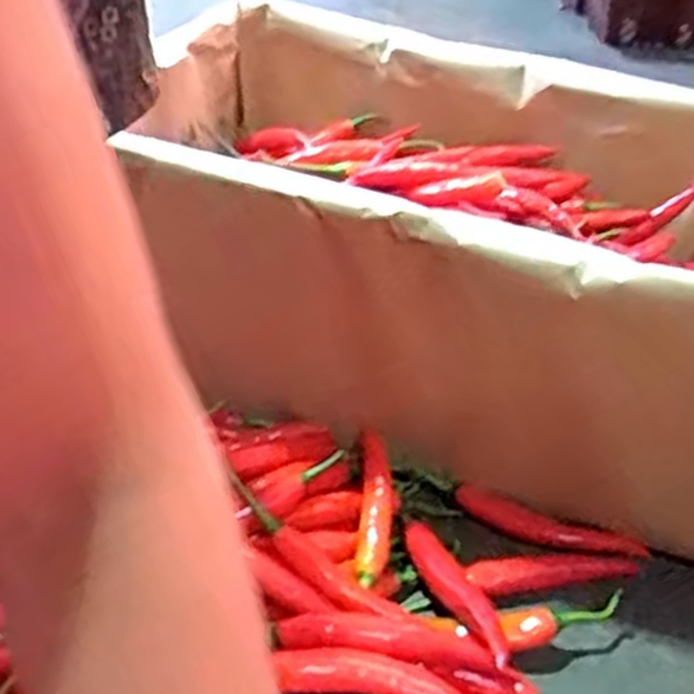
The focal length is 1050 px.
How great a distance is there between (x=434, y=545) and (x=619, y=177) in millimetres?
329

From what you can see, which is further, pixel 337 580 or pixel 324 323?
pixel 324 323

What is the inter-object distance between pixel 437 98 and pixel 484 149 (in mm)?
58

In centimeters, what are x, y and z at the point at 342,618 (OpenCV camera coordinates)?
(-0.2, 14.5, 56.4)

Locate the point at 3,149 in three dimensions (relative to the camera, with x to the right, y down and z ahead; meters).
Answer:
(-0.073, -0.042, 0.226)

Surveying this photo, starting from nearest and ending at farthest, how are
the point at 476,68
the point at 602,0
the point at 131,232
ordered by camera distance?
the point at 131,232 < the point at 476,68 < the point at 602,0

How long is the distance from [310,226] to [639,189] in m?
0.298

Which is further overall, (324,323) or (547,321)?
(324,323)

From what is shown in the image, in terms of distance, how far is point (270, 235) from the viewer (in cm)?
62.8

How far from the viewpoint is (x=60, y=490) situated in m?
0.286

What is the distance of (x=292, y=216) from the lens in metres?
0.608

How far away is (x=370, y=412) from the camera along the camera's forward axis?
69.6cm

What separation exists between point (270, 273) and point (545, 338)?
0.564ft

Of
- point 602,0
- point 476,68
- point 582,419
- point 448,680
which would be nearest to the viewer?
point 448,680

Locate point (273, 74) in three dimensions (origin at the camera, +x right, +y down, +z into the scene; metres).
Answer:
(-0.064, -0.238, 0.915)

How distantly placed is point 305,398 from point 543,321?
179mm

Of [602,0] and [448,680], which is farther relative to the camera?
[602,0]

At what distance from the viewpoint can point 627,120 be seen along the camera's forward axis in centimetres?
75.9

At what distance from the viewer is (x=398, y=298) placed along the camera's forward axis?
0.632m

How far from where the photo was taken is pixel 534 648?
23.44 inches

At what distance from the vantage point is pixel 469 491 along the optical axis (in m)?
0.699

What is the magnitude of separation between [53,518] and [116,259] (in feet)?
0.244

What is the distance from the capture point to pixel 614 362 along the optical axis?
0.603 metres
